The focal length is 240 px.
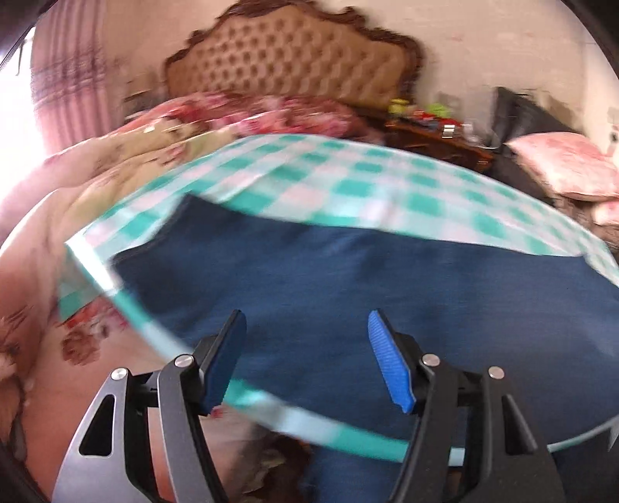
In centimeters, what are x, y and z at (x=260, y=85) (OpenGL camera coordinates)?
(-33.7, 119.0, -134.1)

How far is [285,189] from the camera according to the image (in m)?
0.35

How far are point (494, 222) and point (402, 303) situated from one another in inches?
10.89

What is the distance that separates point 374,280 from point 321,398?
4.46 inches

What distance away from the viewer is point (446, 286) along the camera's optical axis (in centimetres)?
19.9

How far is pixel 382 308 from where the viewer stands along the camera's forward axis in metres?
0.18

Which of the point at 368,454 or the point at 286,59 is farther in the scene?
the point at 286,59

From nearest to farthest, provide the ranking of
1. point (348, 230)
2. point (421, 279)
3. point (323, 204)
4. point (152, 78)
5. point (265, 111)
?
point (421, 279), point (348, 230), point (323, 204), point (265, 111), point (152, 78)

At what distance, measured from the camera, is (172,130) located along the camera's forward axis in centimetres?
65.0

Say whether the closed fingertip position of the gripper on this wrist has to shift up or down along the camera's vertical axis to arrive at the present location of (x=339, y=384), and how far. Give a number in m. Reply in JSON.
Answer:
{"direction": "down", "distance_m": 0.049}

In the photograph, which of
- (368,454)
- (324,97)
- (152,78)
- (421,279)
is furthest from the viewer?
(152,78)

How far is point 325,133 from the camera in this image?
0.89 metres

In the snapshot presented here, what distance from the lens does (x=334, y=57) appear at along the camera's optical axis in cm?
107.7

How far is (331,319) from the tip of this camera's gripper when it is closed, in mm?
53

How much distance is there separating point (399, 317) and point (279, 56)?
1.70 metres

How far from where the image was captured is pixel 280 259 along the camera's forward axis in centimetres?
22.8

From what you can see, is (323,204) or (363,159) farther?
(363,159)

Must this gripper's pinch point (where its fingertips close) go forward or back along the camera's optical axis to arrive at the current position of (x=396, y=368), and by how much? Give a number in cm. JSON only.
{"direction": "back", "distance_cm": 5.8}

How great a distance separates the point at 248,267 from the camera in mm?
218

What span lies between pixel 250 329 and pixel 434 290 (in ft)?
0.54

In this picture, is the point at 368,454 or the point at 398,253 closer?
the point at 368,454

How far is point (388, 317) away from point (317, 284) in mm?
66

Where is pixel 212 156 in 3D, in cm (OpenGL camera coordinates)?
(-21.5, 22.2, -47.2)

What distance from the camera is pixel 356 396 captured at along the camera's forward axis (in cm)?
13.1

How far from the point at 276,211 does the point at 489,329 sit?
0.909 feet

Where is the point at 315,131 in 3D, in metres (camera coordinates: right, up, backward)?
(0.026, 0.467, -0.820)

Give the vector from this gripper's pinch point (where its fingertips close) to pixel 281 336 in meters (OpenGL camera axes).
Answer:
(-0.020, -0.025, -0.036)
